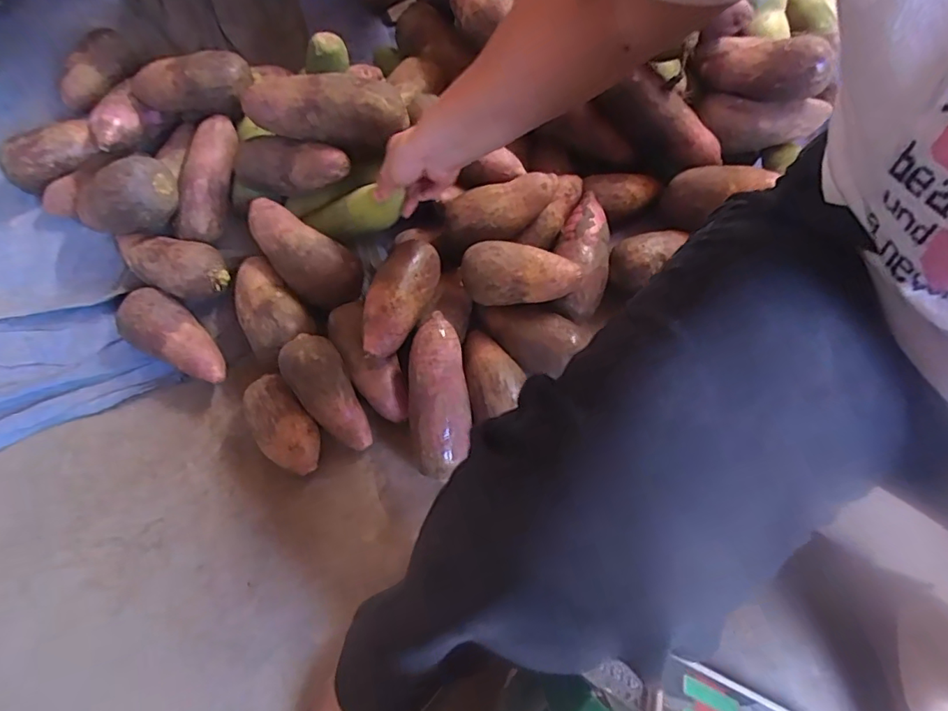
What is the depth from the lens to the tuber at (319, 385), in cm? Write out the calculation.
Edges: (292, 339), (368, 447)
Physical size across the view: about 15.1 cm
Size in the image = sqrt((368 - 292)^2 + (447 - 339)^2) = 132 px
Focal length: about 530 px
Depth = focal length * physical size / size in the image = 530 * 15.1 / 132 = 60.6 cm
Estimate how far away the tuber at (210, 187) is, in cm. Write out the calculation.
Edges: (216, 114), (197, 241)
Physical size across the view: about 17.2 cm
Size in the image = sqrt((216 - 197)^2 + (241 - 114)^2) = 128 px
Depth = focal length * physical size / size in the image = 530 * 17.2 / 128 = 71.2 cm
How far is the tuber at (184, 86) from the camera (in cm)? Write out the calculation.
Edges: (131, 78), (252, 82)
Physical size across the view: about 15.9 cm
Size in the image = sqrt((252 - 131)^2 + (82 - 78)^2) = 121 px
Depth = focal length * physical size / size in the image = 530 * 15.9 / 121 = 69.6 cm
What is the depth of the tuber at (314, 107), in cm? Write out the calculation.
Edges: (241, 101), (408, 115)
Physical size across the view: about 20.0 cm
Size in the image = sqrt((408 - 241)^2 + (115 - 101)^2) = 168 px
Depth = focal length * physical size / size in the image = 530 * 20.0 / 168 = 63.1 cm
